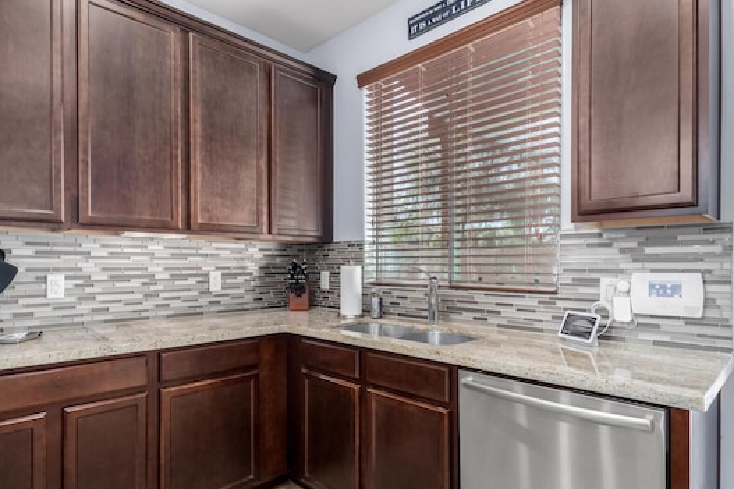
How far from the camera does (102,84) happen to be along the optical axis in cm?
201

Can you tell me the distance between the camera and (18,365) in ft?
4.93

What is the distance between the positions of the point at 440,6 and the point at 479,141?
81 centimetres

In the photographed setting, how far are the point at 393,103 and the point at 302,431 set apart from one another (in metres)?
1.94

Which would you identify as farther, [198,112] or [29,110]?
[198,112]

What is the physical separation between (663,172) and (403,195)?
1394 mm

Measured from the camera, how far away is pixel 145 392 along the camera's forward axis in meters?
1.83

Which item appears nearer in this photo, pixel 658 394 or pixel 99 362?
pixel 658 394

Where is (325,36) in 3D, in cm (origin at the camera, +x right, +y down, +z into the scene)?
(-29, -141, 310)

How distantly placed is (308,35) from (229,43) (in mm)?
787

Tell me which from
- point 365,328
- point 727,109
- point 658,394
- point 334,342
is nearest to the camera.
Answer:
point 658,394

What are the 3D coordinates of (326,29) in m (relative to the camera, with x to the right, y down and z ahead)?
(-0.27, -1.41, 3.01)

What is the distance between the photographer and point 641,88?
1.55m

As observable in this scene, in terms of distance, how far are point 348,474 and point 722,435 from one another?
1443 mm

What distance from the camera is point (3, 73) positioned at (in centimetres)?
175

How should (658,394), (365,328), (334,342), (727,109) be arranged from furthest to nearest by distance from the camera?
(365,328) > (334,342) > (727,109) > (658,394)

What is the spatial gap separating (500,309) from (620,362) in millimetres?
749

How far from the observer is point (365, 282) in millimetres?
2841

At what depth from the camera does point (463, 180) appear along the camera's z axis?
2.38 m

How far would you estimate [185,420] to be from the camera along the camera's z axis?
6.41ft

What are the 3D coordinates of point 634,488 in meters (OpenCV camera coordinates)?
(0.72, 0.66, 1.21)

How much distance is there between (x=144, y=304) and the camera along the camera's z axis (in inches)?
95.2

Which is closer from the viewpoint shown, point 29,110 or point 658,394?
point 658,394
